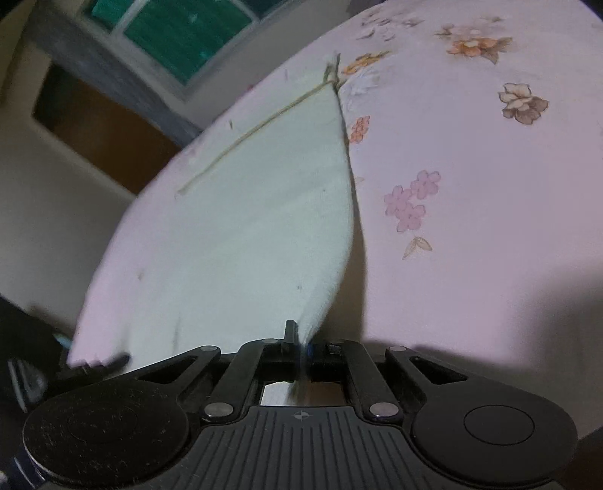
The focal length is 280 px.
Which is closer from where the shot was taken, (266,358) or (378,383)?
(378,383)

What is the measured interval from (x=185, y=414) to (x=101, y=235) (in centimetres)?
280.3

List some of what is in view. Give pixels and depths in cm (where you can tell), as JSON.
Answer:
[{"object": "bedsheet", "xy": [470, 210], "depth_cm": 11.7}, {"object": "window", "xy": [188, 34]}]

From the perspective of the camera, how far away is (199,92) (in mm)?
1809

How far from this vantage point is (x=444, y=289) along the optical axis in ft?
0.385

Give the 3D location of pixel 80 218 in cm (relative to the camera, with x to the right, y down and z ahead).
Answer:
(-204.5, -40.2, 198.1)

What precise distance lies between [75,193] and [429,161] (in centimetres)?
293.2

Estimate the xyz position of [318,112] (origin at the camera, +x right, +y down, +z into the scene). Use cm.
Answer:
(2.1, -18.1, 30.4)

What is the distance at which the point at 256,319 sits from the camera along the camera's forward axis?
0.176 m

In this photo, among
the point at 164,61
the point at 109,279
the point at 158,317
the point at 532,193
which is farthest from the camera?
the point at 164,61

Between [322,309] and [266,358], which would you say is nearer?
[266,358]

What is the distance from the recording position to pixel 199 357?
83mm

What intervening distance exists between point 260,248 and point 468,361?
16.7cm

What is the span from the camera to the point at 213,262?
0.279m

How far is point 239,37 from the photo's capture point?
1514 mm

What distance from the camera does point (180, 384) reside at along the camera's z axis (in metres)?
0.065

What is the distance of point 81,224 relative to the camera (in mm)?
1975

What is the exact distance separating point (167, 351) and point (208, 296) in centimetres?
7.9
